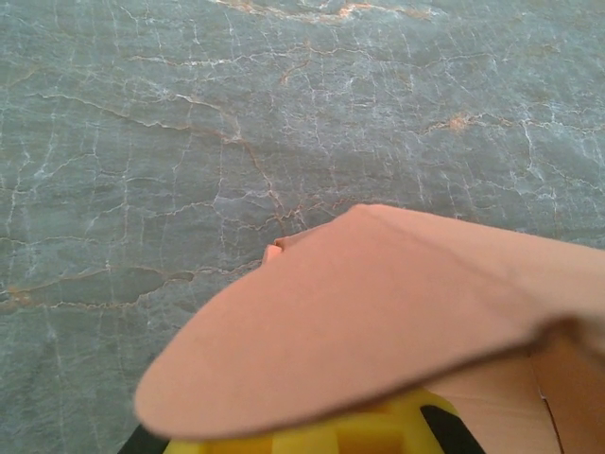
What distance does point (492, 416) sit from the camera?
16.6 centimetres

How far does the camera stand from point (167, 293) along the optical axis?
0.550 ft

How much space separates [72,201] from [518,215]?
0.26 m

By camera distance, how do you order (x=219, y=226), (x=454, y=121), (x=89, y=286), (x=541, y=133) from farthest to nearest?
(x=541, y=133)
(x=454, y=121)
(x=219, y=226)
(x=89, y=286)

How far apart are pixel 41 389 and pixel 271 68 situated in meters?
0.20

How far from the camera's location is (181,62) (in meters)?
0.21

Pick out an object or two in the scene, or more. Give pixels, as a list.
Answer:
- paper box (378,313)

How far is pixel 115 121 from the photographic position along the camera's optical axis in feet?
0.62

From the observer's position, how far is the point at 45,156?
0.569 feet

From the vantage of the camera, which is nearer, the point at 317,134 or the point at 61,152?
the point at 61,152

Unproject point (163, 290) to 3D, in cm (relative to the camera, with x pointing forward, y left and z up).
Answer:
(16.7, 6.1, -2.8)

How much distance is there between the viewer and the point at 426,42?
0.918 feet

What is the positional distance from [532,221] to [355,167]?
0.13 metres

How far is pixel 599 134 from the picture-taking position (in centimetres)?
30.0

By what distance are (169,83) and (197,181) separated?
6.1 cm

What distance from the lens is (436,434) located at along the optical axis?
5.5 centimetres

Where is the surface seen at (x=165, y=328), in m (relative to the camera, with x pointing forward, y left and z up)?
(0.162, 0.058, -0.044)

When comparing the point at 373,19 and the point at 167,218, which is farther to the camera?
the point at 373,19
